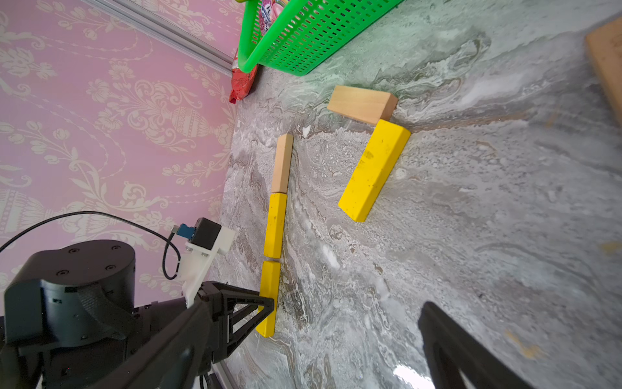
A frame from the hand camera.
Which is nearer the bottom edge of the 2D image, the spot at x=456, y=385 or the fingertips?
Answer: the spot at x=456, y=385
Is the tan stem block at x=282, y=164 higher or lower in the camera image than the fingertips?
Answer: higher
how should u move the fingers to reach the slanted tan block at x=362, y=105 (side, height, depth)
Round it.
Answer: right by 5cm, then up by 6cm, then forward by 18cm
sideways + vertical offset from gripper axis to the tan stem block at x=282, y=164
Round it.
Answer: left by 5cm, then down by 3cm
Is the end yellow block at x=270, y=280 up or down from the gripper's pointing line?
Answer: down
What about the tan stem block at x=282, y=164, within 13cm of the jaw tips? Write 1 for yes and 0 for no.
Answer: 0
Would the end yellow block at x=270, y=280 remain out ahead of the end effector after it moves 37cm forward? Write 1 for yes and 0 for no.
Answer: 0
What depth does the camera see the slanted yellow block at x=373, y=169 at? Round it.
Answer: 20cm
